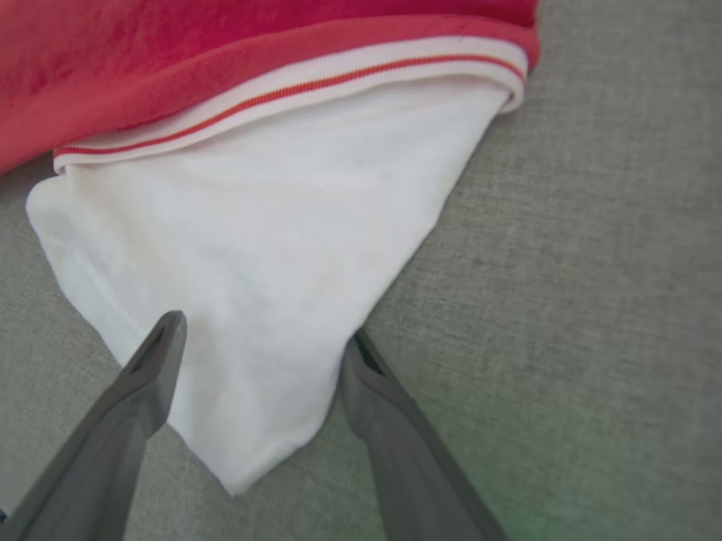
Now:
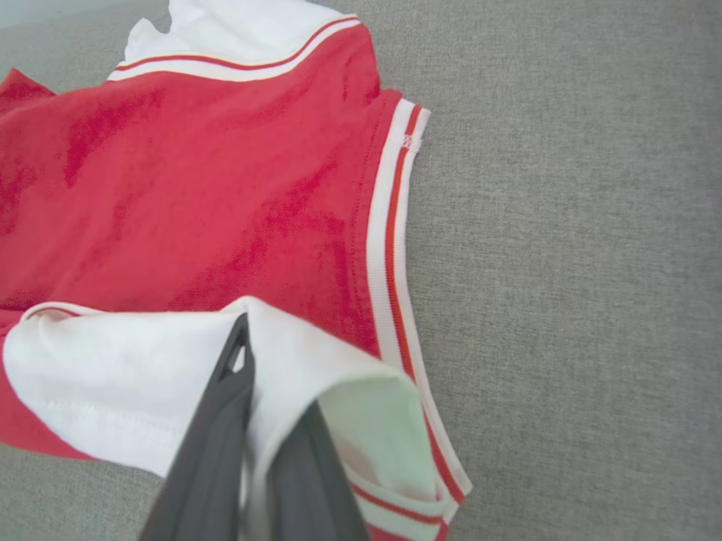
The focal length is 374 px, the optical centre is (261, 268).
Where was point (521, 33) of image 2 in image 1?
out of view
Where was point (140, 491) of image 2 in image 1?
[527, 223]
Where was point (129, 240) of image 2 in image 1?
out of view
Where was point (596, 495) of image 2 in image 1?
out of view
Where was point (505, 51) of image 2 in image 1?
out of view
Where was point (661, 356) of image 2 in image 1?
out of view
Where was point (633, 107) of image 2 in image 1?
out of view
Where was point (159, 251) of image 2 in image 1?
out of view
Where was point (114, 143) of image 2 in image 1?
out of view
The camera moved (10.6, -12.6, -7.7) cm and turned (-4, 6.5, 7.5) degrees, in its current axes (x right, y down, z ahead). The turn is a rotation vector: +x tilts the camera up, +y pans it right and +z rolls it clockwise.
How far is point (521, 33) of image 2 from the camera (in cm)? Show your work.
Same point in image 1: out of view, so can't triangulate
Depth by eye ≈ 18.2 cm
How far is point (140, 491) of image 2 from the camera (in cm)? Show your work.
Same point in image 1: (527, 223)
Lens distortion: small
Corrected for the turn = (527, 223) rotated by (4, -6.5, -7.5) degrees = (462, 170)
Shift in x = 462 − 140 = 322 px
Pixels from centre = 462 − 261 = 201 px
Depth = (focal length × move right − pixels from centre × move ahead) / shift = (374 × 10.6 − 201 × (-7.7)) / 322 = (3964.4 − (-1547.7)) / 322 = 5512.1 / 322 = 17.1 cm
